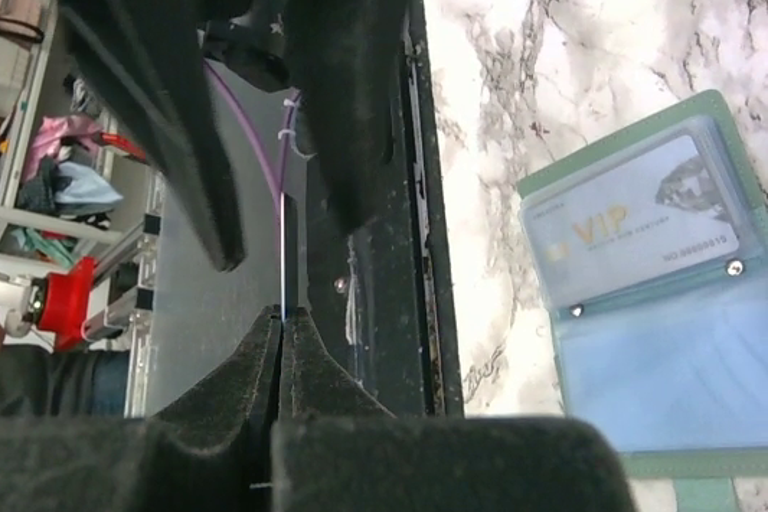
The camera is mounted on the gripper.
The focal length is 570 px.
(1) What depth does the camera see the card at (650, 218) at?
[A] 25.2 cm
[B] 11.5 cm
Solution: A
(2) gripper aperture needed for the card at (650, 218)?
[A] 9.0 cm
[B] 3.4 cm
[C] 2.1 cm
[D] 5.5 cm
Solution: D
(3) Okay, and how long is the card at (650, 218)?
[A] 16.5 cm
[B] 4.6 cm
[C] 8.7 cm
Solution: C
